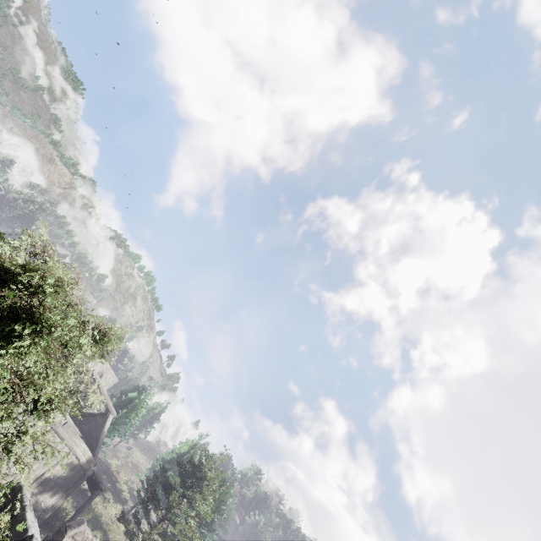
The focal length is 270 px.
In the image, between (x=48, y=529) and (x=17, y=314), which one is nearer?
(x=17, y=314)

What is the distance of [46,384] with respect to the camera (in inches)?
220

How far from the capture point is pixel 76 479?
1958 cm

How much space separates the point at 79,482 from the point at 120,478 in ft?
98.9

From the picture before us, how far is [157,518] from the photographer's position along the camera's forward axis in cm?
3472

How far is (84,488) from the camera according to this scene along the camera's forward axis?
28.4 metres

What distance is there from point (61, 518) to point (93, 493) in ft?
9.68

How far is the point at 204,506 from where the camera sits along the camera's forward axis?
19.9 meters

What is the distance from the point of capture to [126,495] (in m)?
39.7

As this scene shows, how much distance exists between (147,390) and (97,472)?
22261 millimetres

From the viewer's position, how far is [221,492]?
28.8 metres

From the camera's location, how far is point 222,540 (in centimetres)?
4031

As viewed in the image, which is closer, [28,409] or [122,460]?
[28,409]

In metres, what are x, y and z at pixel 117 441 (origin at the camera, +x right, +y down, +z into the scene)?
(-35.04, 39.10, 61.78)

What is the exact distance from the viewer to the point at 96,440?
887 inches

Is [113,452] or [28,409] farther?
[113,452]

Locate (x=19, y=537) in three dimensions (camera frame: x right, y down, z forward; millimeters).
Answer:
(-5784, 6154, 6242)

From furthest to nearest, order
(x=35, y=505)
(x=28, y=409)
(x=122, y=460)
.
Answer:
(x=122, y=460), (x=35, y=505), (x=28, y=409)

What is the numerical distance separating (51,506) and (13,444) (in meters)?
20.6

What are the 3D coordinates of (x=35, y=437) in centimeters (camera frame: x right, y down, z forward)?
(-510, 362, 586)

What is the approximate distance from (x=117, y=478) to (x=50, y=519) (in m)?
26.4

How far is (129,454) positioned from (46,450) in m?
55.9

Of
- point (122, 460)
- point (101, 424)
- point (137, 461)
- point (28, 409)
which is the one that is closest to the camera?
point (28, 409)
